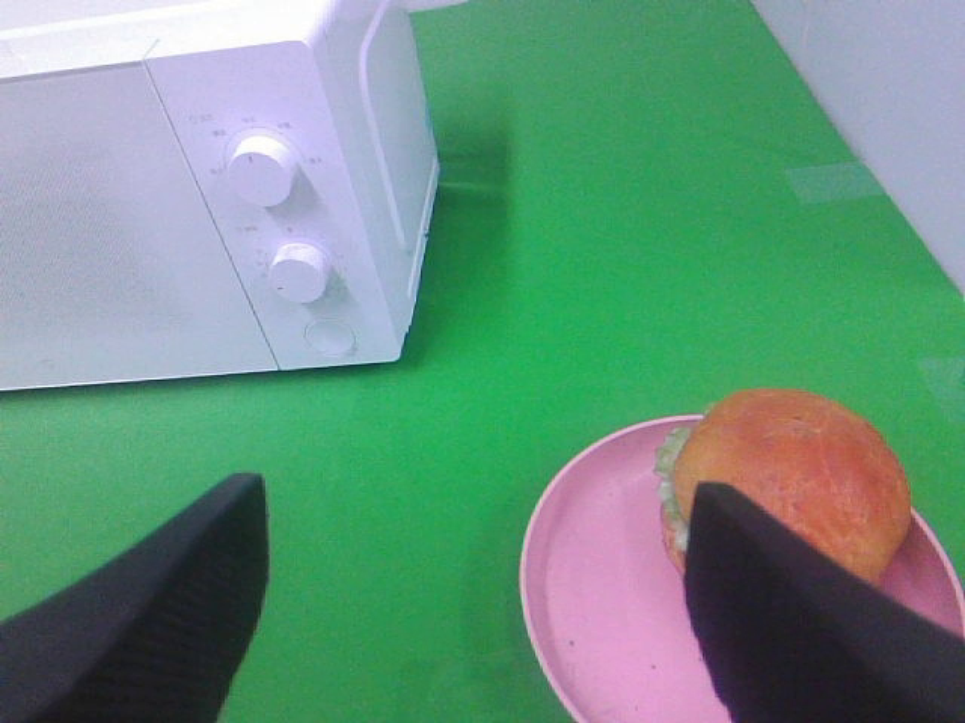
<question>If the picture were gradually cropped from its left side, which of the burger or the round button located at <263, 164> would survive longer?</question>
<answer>the burger</answer>
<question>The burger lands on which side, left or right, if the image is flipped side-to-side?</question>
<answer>left</answer>
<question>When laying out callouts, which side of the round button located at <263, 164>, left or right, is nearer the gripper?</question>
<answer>right</answer>
